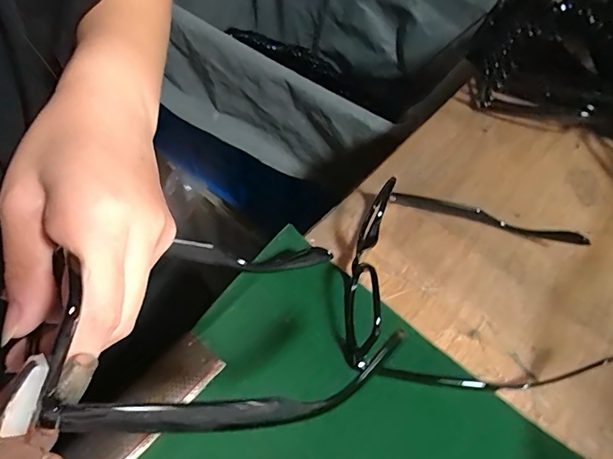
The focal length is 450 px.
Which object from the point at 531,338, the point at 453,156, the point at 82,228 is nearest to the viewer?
the point at 82,228

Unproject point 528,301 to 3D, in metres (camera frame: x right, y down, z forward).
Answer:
(0.162, 0.053, 0.336)

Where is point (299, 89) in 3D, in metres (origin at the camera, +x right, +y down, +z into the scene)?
(-0.009, -0.173, 0.559)

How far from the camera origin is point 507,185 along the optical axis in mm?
392

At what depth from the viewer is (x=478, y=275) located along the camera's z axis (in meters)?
0.343

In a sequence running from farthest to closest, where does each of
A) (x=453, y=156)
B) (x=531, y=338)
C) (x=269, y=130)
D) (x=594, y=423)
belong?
(x=269, y=130)
(x=453, y=156)
(x=531, y=338)
(x=594, y=423)

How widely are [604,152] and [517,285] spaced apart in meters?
0.184

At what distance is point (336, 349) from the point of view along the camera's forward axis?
293mm

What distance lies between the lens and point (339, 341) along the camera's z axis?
29.5cm

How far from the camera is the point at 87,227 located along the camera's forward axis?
0.148 metres

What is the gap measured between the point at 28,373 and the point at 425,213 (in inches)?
11.92

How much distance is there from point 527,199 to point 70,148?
354 mm

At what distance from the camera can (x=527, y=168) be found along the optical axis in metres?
0.406

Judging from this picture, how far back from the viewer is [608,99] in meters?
0.411

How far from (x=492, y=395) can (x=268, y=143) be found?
47.4 centimetres

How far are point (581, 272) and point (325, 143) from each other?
1.094 feet

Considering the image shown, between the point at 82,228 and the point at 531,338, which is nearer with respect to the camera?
the point at 82,228

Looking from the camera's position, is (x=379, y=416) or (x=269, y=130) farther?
(x=269, y=130)

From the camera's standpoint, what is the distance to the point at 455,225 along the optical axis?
368 mm

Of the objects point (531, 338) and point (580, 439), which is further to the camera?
point (531, 338)

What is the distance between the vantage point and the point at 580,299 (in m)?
0.343

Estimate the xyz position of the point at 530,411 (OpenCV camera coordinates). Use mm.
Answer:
(141, 115, 292)

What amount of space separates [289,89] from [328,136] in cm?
7.8
